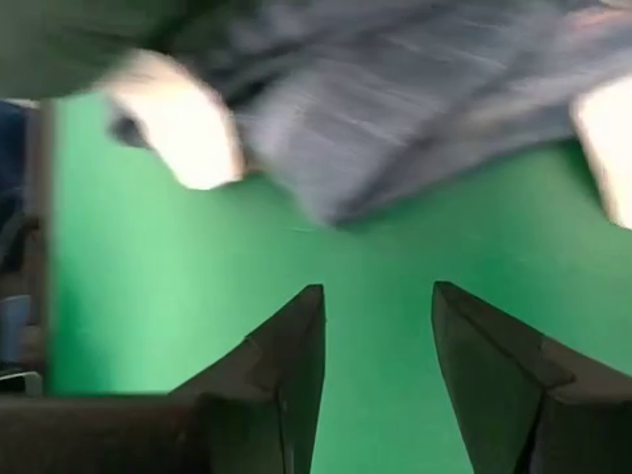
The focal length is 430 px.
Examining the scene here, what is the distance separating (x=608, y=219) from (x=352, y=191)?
91 millimetres

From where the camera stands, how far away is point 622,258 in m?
0.138

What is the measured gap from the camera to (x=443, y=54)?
11.5 cm

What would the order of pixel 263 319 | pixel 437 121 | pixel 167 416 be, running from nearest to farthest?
pixel 167 416 → pixel 437 121 → pixel 263 319

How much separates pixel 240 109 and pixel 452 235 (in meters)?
0.090

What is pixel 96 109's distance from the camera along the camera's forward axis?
236mm

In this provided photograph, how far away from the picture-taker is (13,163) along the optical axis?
0.257 m

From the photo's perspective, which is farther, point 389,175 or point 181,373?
point 181,373

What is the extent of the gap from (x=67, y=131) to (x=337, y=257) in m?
0.176

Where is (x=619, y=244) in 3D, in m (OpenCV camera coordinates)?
(0.103, 0.002, 0.139)

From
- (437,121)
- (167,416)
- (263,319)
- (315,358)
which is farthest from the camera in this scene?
(263,319)

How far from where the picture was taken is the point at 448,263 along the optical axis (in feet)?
0.529

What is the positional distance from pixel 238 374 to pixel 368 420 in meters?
0.125

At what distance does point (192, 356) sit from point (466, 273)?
5.17 inches

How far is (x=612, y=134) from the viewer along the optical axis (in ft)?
0.365

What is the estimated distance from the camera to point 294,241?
187 mm

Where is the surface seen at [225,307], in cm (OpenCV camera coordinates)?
(-4.1, 3.2, 19.9)

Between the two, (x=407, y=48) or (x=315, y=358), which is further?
(x=407, y=48)

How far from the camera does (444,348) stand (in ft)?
0.308

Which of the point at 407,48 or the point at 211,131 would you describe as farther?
the point at 211,131

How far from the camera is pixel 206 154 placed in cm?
15.4

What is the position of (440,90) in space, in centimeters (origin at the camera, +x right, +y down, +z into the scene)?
(3.4, -4.0, 11.4)

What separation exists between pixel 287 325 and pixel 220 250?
5.04 inches
